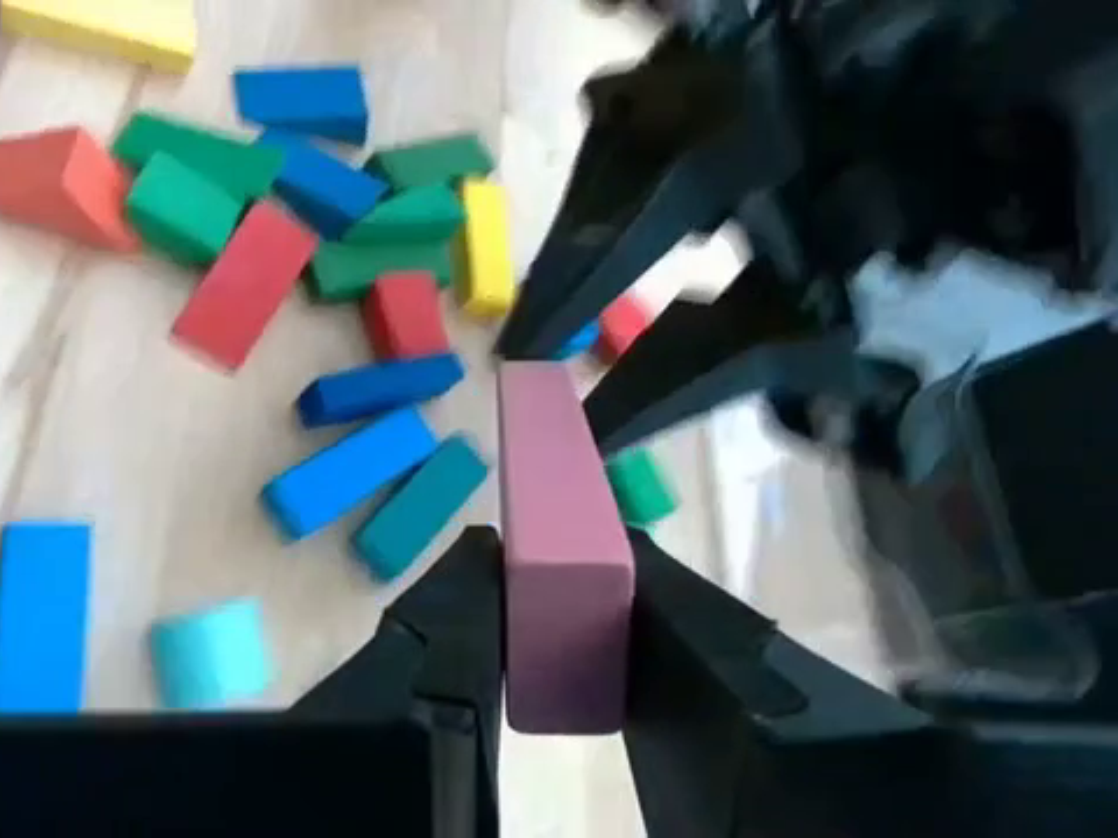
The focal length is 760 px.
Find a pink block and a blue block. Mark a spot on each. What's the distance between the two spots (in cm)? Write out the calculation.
Pink block: pixel (567, 555), depth ≈ 9.1 cm
Blue block: pixel (38, 613), depth ≈ 22.3 cm
Gap in the image plane ≈ 15.0 cm
Depth gap = 22.3 − 9.1 = 13.2 cm
Straight-line distance = √(gap in the image plane² + depth gap²) = √(15.0² + 13.2²) = 20.0 cm
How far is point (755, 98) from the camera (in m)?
0.154
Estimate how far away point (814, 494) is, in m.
0.506
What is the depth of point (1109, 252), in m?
0.146
